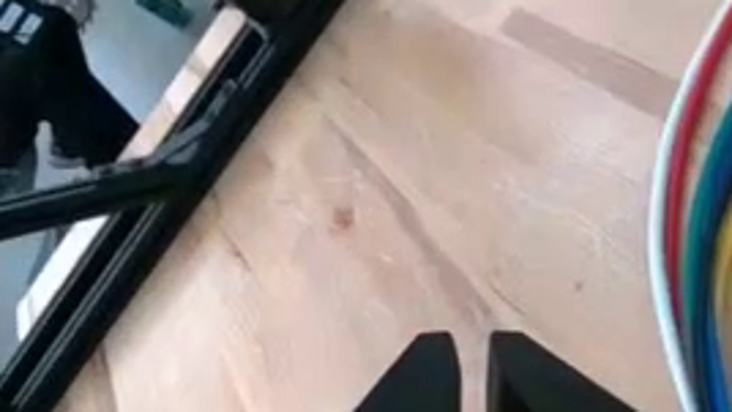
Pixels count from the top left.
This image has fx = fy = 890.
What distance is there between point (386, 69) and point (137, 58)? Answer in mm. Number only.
2798
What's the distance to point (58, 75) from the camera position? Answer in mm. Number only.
2283
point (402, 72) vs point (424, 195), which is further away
point (402, 72)
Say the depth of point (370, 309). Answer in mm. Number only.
399
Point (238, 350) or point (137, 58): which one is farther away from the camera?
point (137, 58)
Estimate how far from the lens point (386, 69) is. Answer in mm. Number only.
488
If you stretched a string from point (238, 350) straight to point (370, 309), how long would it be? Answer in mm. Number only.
101
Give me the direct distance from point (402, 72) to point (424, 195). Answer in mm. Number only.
94
